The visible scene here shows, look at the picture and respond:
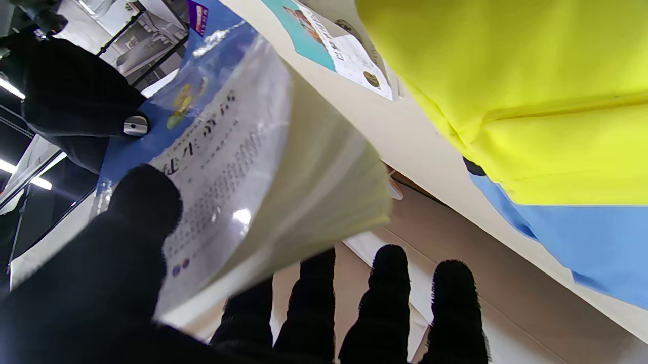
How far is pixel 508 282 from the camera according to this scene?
427 mm

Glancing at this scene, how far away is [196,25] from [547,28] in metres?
0.218

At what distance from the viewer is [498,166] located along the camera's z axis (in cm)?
16.8

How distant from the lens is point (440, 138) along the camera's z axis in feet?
1.133

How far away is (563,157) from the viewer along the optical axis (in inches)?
5.52

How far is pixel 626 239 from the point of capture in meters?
0.154

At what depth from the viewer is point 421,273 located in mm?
482

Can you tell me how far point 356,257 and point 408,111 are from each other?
33.0 cm

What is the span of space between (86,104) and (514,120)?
276 mm

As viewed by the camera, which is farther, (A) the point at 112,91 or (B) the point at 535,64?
(A) the point at 112,91

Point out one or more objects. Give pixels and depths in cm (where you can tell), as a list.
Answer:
- bag (507, 75): 13.2 cm
- cover (217, 167)

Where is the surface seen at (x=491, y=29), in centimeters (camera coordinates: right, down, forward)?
(7.9, -6.9, 12.0)

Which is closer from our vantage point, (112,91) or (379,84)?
(112,91)

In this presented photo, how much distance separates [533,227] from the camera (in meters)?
0.204

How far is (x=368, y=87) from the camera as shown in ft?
1.217

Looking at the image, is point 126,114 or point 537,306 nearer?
point 126,114

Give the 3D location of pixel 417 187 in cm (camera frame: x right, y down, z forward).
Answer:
(22.2, -0.1, 57.0)

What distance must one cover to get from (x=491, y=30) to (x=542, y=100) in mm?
43
